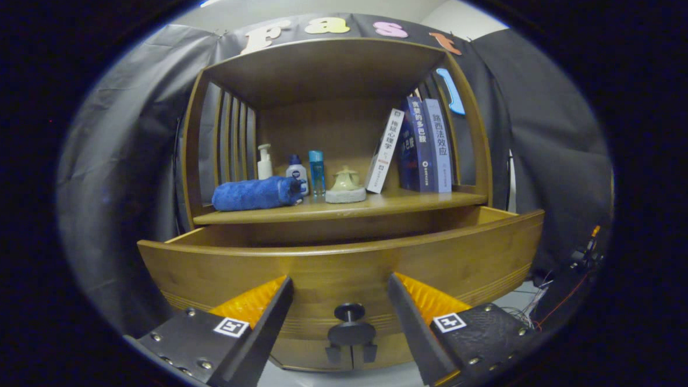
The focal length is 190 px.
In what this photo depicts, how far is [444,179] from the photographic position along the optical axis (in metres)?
0.383

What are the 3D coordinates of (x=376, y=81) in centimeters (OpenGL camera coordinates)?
(9.7, 37.8, -45.8)

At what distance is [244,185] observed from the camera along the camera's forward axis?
0.332 m

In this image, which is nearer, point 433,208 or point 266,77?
point 433,208

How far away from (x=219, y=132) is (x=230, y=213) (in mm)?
235

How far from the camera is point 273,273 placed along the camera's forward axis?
0.456 feet

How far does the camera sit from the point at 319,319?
14.4 cm

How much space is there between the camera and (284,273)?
139 millimetres

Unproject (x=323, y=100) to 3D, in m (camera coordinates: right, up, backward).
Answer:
(-0.069, 0.372, -0.585)

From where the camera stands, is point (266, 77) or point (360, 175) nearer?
point (266, 77)

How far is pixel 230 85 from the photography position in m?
0.355

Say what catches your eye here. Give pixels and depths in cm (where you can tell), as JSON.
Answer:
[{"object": "wooden countertop", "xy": [405, 203], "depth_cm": 29.1}, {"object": "dark round knob", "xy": [349, 311]}, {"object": "pale teapot", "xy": [346, 180], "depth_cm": 35.3}, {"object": "rolled blue towel", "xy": [254, 194], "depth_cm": 32.0}, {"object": "small white bottle", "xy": [296, 170], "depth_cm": 53.9}, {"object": "wooden drawer", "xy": [225, 274], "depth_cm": 13.8}]

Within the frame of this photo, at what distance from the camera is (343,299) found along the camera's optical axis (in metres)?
0.143

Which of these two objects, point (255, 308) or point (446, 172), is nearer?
point (255, 308)

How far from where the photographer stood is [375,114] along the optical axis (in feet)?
1.984

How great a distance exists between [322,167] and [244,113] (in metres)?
0.324

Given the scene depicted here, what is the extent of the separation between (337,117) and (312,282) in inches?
23.68

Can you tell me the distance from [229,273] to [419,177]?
413 mm
